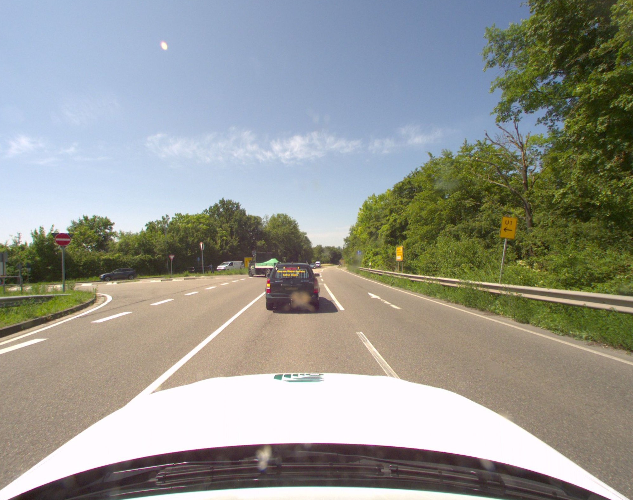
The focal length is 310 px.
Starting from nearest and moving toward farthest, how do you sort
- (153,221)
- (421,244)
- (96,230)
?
(421,244) → (96,230) → (153,221)

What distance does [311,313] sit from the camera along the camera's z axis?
863 cm

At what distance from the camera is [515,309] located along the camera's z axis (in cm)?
760

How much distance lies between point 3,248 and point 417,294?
5590 cm

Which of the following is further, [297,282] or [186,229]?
[186,229]

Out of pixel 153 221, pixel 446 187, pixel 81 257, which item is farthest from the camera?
pixel 153 221

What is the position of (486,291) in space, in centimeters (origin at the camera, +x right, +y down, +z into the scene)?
(512, 126, 971)

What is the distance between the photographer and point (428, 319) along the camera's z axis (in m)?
7.79

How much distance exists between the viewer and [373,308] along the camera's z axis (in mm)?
9545

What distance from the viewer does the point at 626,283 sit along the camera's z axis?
28.0 feet

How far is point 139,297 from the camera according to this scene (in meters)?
12.6

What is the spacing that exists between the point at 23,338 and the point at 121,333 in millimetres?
1843

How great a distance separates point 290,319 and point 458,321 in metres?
4.13

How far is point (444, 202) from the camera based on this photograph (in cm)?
1957

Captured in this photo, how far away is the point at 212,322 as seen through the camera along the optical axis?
7286mm

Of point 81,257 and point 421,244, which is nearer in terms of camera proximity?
point 421,244

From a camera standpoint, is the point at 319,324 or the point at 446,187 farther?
the point at 446,187

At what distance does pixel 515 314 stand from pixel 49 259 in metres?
49.7

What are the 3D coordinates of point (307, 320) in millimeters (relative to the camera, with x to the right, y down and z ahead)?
(-267, 1752, 7634)

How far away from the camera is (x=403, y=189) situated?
1280 inches

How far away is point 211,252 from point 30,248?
2448cm

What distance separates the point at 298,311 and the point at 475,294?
5.46 metres

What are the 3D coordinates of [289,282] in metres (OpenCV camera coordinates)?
(-0.82, 0.93, 8.77)
